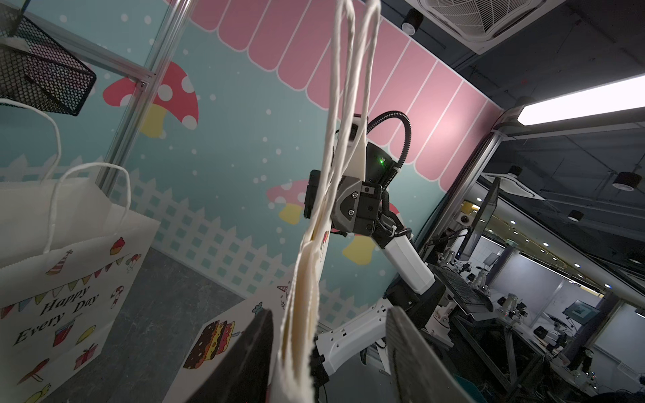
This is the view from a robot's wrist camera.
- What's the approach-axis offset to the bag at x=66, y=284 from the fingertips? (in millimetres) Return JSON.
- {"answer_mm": 137}
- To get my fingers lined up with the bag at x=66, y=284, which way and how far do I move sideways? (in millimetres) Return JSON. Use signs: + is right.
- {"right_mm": -317}
